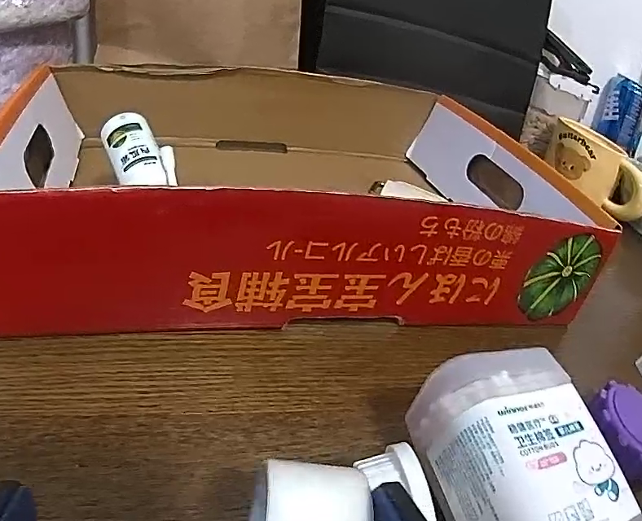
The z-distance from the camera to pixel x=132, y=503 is 13 centimeters.
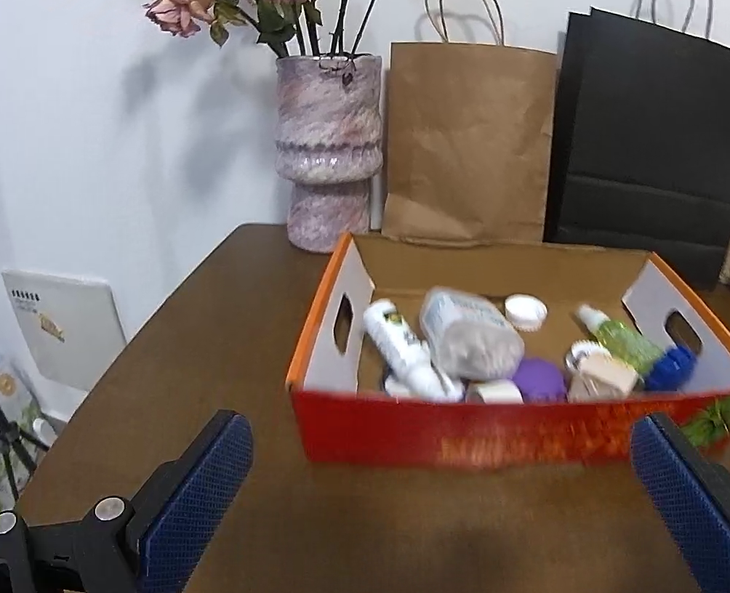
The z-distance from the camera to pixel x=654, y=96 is 39 centimeters.
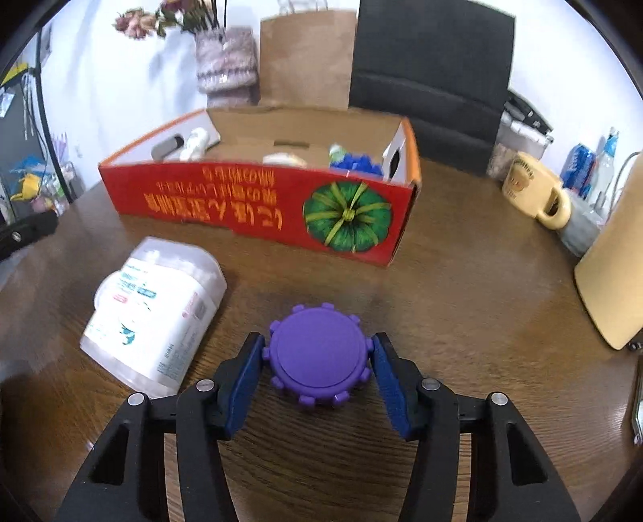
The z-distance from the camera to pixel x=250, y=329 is 14 centimeters.
